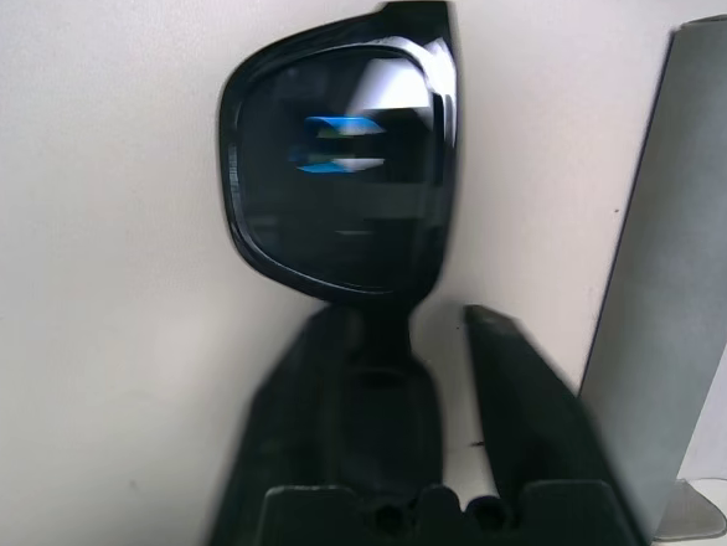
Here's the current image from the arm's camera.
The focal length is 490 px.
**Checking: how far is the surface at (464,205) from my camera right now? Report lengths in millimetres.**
~131 mm

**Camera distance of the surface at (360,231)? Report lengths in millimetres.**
~113 mm

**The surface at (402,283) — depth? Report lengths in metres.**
~0.118 m

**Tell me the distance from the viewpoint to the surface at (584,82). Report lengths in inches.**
~4.9 in

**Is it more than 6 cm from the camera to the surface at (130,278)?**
yes

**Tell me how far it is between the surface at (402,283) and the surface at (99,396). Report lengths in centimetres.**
~8.8 cm

